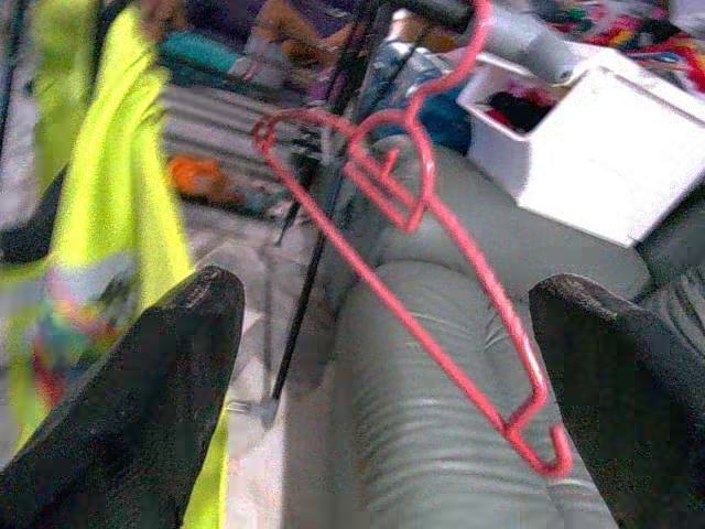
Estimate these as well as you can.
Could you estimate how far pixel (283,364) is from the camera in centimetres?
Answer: 85.4 centimetres
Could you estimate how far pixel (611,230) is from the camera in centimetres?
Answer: 90.8 centimetres
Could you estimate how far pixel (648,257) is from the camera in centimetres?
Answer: 92.6 centimetres
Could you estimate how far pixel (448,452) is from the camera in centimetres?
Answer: 47.1 centimetres
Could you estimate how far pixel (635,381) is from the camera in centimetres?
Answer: 6.8 centimetres
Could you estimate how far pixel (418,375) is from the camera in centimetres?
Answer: 53.6 centimetres
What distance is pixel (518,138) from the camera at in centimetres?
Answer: 83.3 centimetres
